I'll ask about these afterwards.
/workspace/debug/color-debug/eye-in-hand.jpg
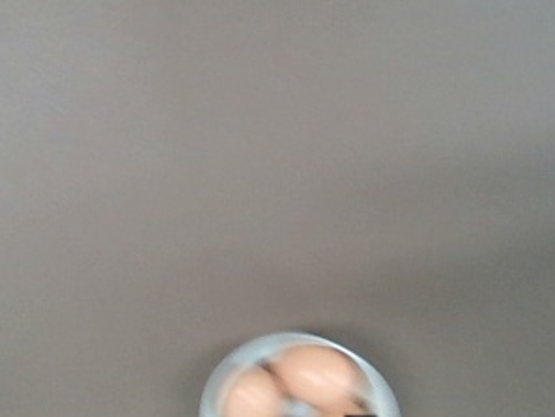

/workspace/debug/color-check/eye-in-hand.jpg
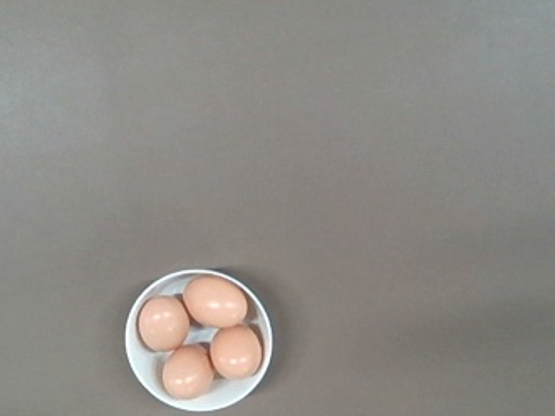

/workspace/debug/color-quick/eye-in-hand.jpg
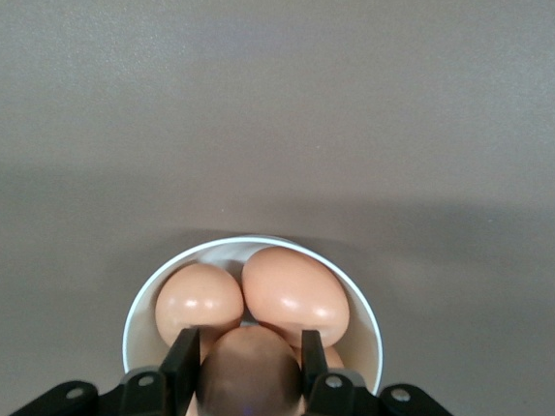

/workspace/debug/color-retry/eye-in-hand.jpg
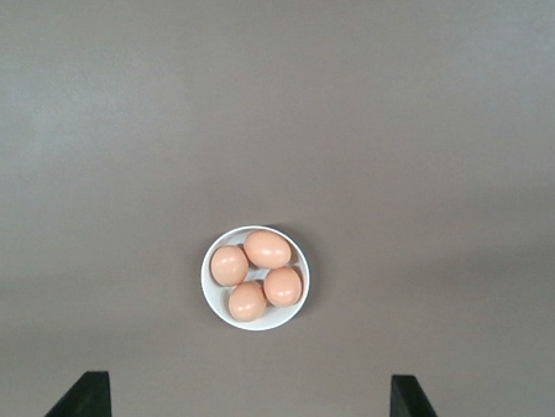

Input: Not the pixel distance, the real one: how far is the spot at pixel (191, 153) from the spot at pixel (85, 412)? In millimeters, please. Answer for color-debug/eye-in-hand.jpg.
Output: ~202 mm
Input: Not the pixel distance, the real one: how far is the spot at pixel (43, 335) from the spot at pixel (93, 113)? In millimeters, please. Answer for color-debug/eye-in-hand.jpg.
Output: ~163 mm
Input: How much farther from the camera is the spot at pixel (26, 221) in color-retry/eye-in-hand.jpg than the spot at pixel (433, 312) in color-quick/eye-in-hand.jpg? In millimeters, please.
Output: 366 mm
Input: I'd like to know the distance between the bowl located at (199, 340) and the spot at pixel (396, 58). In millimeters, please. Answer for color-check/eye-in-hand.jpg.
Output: ~286 mm
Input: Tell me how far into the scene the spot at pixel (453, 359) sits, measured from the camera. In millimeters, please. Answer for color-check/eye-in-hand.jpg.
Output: ~570 mm
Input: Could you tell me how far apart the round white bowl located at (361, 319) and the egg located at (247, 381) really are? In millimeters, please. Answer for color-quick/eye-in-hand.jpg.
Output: ~69 mm
